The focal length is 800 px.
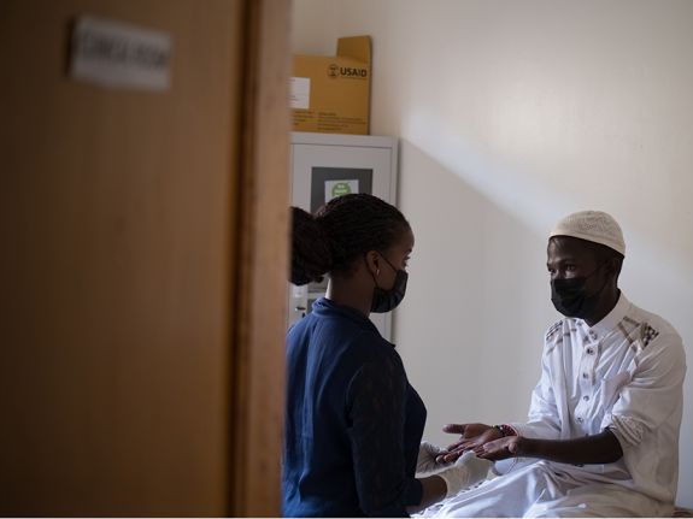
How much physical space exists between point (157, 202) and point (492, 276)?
2.93 m

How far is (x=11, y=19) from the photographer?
83 centimetres

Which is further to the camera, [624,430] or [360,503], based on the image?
[624,430]

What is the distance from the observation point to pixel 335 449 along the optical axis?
177 cm

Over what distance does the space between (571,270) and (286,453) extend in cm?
112

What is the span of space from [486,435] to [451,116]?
1.97 meters

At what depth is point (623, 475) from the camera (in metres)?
2.38

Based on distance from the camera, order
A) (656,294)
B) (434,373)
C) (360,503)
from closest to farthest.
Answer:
(360,503), (656,294), (434,373)

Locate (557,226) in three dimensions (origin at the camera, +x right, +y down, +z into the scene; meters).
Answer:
(0.67, -0.10, 2.54)

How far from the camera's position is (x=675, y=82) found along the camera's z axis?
2.79m

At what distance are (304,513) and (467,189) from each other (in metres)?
2.38

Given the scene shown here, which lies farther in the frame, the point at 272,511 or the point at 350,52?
the point at 350,52

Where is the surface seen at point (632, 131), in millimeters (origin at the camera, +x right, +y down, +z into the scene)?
(1064, -476, 2975)

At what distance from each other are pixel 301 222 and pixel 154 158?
1.08m

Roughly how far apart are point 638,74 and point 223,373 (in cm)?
243

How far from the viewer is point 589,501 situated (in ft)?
7.51

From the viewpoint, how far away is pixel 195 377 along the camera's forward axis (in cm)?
99

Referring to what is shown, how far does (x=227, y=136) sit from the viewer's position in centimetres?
101

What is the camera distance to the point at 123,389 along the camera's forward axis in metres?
0.93

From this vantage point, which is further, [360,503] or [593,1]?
[593,1]

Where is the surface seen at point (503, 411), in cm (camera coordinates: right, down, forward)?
(71, 69, 362)

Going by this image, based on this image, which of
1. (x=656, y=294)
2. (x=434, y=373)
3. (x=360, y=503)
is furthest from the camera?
(x=434, y=373)

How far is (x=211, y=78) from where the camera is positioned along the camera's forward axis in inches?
39.0
